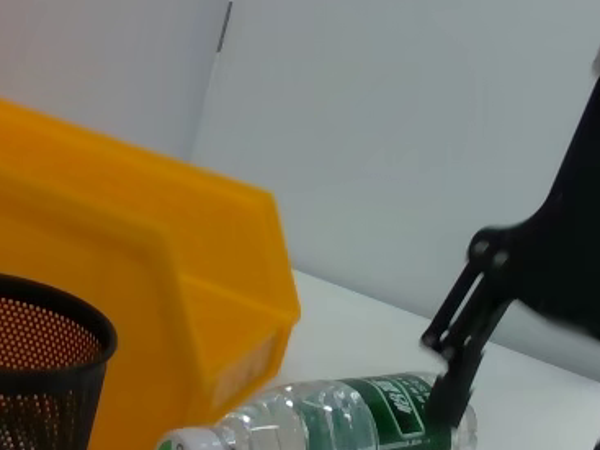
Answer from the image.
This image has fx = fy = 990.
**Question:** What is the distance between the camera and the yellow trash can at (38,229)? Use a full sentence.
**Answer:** The yellow trash can at (38,229) appears at a camera distance of 0.439 meters.

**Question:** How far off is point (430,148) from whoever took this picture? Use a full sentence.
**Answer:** The camera's distance to point (430,148) comes out to 0.825 meters.

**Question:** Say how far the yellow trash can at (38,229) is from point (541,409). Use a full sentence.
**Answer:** Going straight from the yellow trash can at (38,229) to point (541,409) covers 0.403 meters.

